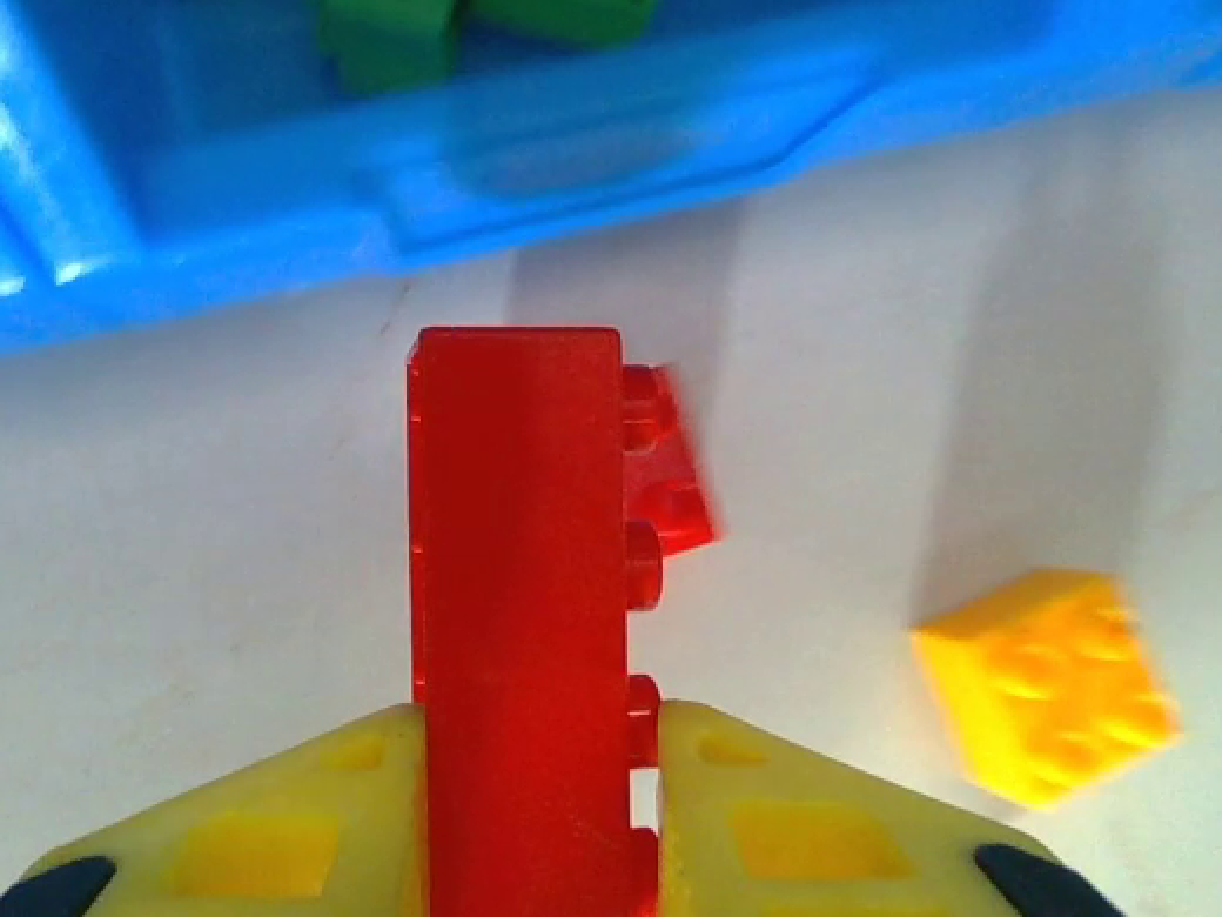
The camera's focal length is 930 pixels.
How much jaw opening does the small orange-yellow lego @ [1046, 685] require?
Options: 0.035 m | 0.021 m
0.035 m

Next, the distance between the translucent blue plastic three-compartment tray @ [69, 144] and the small orange-yellow lego @ [1046, 685].
Options: 0.089 m | 0.170 m
0.170 m

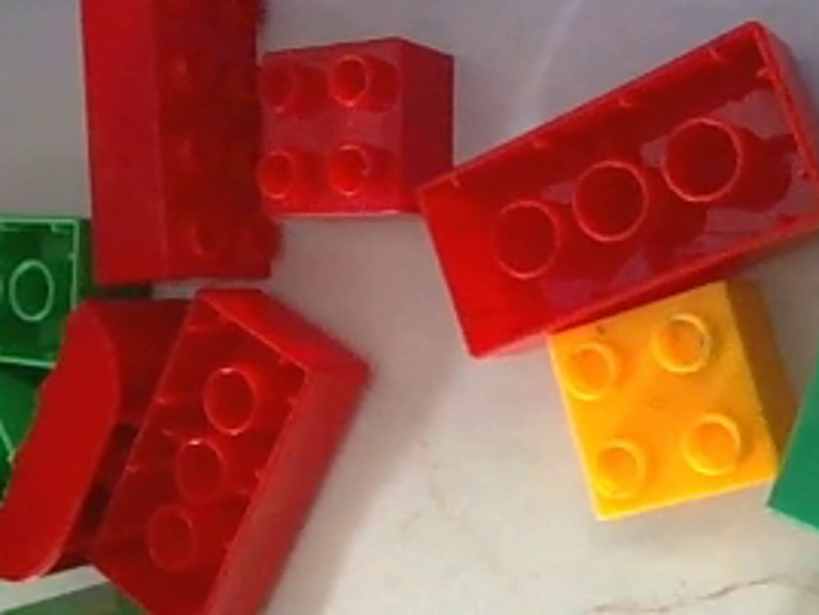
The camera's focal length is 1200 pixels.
How much jaw opening does the yellow lego @ [677, 391] require?
Options: 0.035 m | 0.008 m | 0.004 m | 0.017 m
0.035 m

